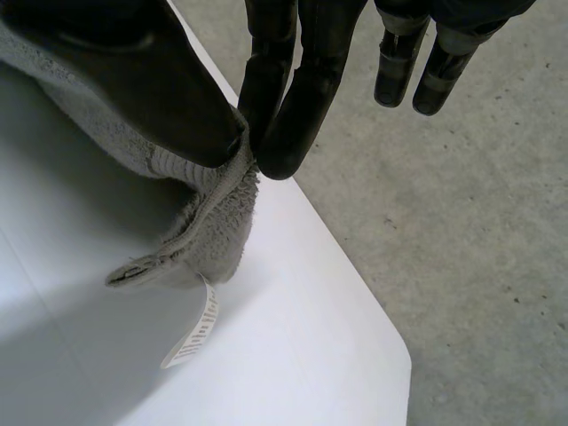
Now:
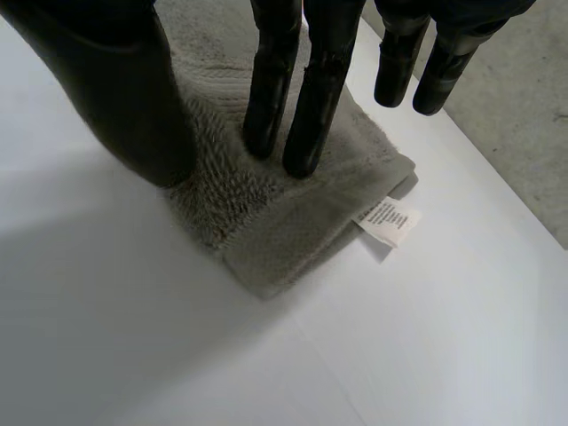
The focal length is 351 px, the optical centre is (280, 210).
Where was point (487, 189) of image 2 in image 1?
[332, 278]
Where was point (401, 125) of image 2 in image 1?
[262, 233]
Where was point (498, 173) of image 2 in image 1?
[347, 258]
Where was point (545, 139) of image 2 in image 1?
[378, 236]
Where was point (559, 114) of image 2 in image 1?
[387, 218]
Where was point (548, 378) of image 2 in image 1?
out of view
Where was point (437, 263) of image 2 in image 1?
[263, 365]
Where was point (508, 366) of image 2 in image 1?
out of view
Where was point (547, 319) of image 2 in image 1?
[351, 393]
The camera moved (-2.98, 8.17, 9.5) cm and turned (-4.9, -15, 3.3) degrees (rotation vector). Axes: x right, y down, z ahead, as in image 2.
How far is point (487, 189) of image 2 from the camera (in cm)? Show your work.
Match in image 1: (332, 278)
Lens distortion: small
With the camera's turn undone = (332, 278) rotated by (4.9, 15, -3.3) degrees = (434, 245)
Parallax in y = 245 - 189 = 56 px
Pixels from centre = 245 - 210 = 35 px
Depth = (focal length * move down - pixels from centre * move ahead) / parallax = (351 * 8.17 - 35 * 9.5) / 56 = (2867.67 - 332.5) / 56 = 2535.17 / 56 = 45.3 cm
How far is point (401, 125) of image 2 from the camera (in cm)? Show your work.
Match in image 1: (262, 233)
Lens distortion: small
With the camera's turn undone = (262, 233) rotated by (4.9, 15, -3.3) degrees = (355, 201)
Parallax in y = 201 - 125 = 76 px
Pixels from centre = 201 - 210 = -9 px
Depth = (focal length * move down - pixels from centre * move ahead) / parallax = (351 * 8.17 - (-9) * 9.5) / 76 = (2867.67 - (-85.5)) / 76 = 2953.17 / 76 = 38.9 cm
